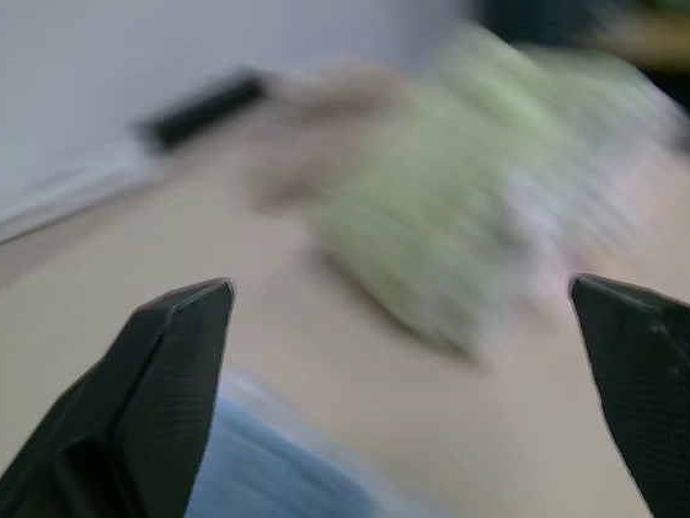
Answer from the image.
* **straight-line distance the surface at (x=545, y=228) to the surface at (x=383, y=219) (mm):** 83
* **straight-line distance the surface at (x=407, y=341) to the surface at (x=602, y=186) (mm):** 122
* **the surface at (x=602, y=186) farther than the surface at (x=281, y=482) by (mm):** 59
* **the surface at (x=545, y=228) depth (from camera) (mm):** 214
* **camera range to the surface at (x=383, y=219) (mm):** 261
